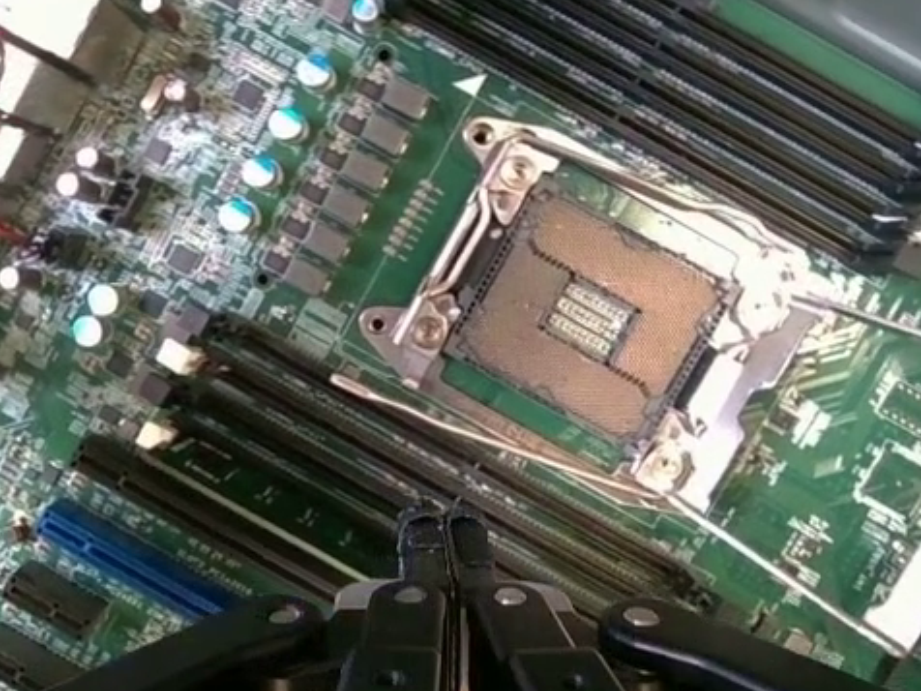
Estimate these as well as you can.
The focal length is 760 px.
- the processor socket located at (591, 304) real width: 2 in
